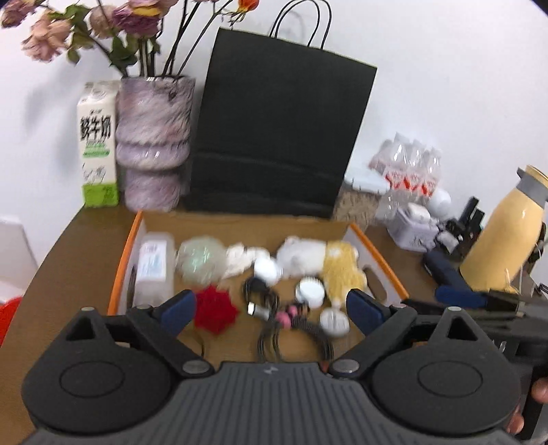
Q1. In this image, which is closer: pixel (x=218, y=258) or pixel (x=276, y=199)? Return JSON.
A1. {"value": "pixel (x=218, y=258)"}

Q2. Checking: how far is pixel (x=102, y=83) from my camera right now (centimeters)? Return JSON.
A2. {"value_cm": 30.8}

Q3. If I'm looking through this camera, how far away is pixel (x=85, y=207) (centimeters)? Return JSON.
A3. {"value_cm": 39.2}

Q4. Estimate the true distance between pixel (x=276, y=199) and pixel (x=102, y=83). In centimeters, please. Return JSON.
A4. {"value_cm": 37.8}

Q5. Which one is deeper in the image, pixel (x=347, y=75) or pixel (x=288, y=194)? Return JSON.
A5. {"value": "pixel (x=288, y=194)"}

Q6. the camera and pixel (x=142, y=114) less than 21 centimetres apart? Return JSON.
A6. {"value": false}

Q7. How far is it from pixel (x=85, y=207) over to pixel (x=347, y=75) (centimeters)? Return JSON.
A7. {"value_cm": 51.2}

